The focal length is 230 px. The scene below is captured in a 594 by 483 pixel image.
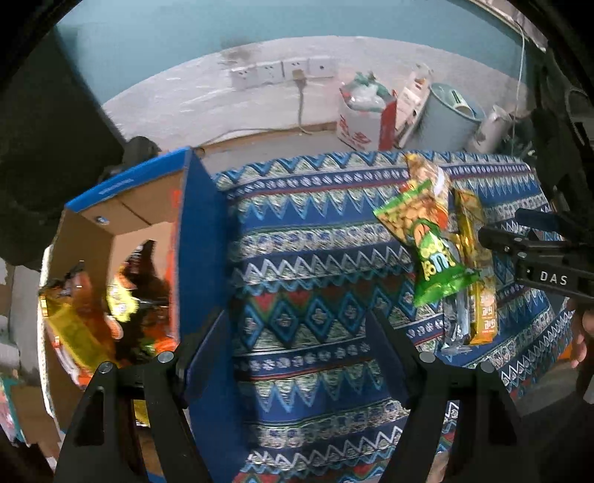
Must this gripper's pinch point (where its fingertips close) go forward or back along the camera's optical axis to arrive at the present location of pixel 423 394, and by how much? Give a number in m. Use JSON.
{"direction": "back", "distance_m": 0.078}

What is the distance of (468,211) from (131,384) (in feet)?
1.191

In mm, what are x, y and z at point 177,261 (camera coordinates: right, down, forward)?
(-78, 7, 137)

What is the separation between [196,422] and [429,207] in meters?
0.284

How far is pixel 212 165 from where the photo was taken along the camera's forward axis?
819mm

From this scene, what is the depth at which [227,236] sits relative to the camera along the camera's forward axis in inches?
10.15

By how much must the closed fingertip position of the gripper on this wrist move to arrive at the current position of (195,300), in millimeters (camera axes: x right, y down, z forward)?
(-73, 2, 22)

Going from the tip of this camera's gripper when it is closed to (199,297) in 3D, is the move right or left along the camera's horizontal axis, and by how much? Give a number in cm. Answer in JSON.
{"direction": "left", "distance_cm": 7.4}

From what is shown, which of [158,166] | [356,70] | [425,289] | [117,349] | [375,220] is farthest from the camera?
[356,70]

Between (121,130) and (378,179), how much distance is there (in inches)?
37.15

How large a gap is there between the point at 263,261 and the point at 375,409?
0.201m

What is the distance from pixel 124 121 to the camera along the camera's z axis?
0.578 metres

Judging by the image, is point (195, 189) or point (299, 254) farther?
point (299, 254)

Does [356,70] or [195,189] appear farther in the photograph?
[356,70]

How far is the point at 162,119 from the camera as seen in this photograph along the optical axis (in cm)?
64.3

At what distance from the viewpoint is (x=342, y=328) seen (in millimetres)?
222

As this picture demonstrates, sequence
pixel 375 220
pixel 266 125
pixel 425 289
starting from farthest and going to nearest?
1. pixel 266 125
2. pixel 375 220
3. pixel 425 289

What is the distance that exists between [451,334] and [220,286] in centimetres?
25.4

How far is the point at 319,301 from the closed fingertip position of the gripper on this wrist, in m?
0.105

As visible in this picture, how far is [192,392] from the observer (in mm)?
64

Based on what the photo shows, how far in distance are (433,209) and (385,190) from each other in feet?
0.262

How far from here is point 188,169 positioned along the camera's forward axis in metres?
0.168

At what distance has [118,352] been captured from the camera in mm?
151

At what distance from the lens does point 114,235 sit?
0.934 feet

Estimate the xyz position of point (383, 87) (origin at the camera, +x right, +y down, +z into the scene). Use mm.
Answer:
(290, -537, 571)

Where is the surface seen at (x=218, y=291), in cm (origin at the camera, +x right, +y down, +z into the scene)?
(-7.3, 3.9, 20.4)

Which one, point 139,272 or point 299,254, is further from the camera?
point 299,254
